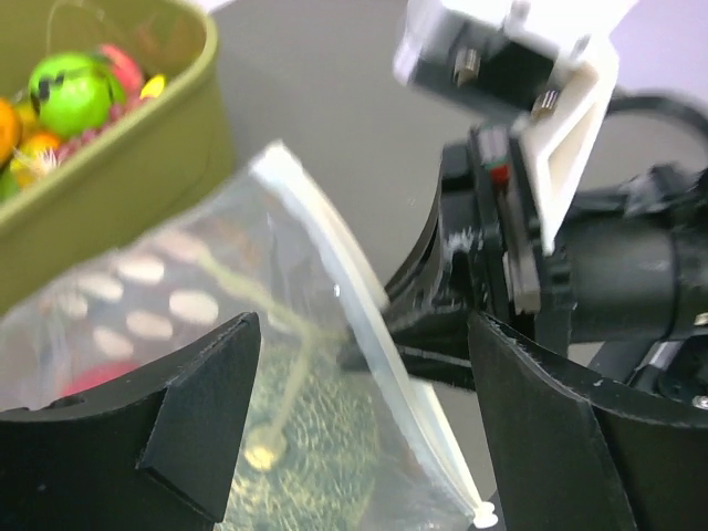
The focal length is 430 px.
Prompt: point (x=215, y=91) or point (x=602, y=256) nearer to camera
Response: Closer: point (x=602, y=256)

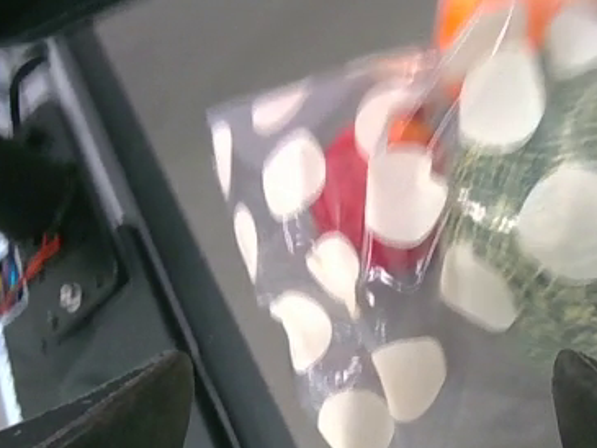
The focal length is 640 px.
Prompt: point (x=566, y=18) or point (x=408, y=64) nearer to camera
Response: Closer: point (x=566, y=18)

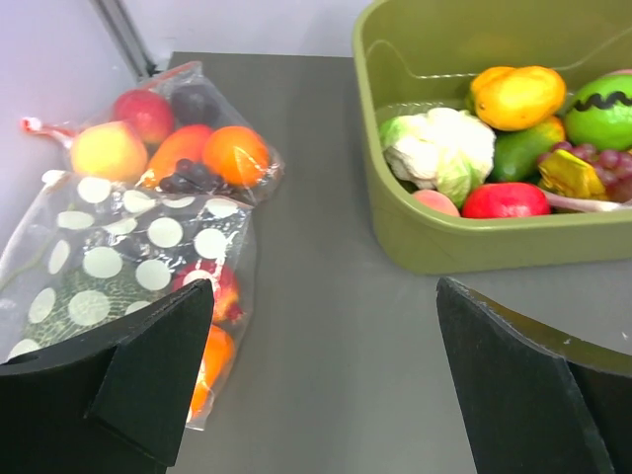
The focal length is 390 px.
Prompt: point (x=65, y=434) or point (x=130, y=135) nearer to camera
Response: Closer: point (x=65, y=434)

